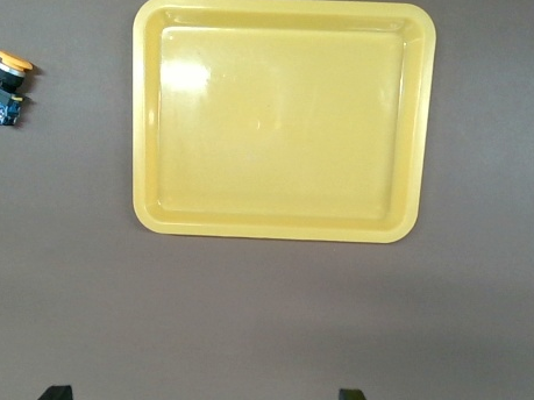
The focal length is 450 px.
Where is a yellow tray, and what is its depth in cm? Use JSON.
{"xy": [282, 109], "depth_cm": 53.2}
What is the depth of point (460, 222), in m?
0.55
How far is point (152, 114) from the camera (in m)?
0.53
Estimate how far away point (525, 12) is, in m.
0.51
